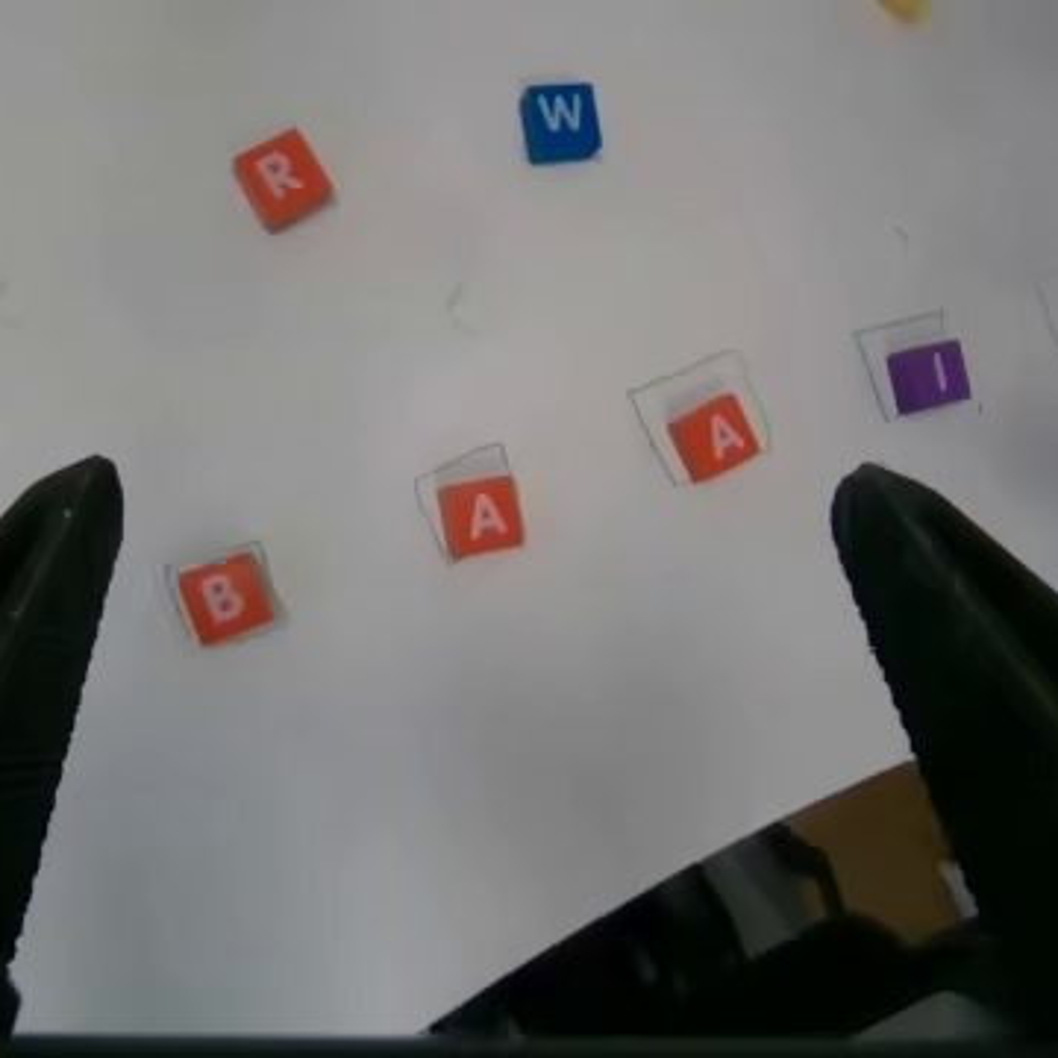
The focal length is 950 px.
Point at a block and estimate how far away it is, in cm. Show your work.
Location: (280, 171)
Edges: (265, 142), (302, 216)
Span in the image = sqrt((302 - 265)^2 + (216 - 142)^2) = 83 px
Real span ≈ 3.3 cm
Depth = focal length * real span / span in the image = 950 * 3.3 / 83 = 37.8 cm
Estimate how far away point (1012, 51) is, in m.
0.484
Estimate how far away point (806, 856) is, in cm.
45.4
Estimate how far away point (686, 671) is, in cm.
42.5
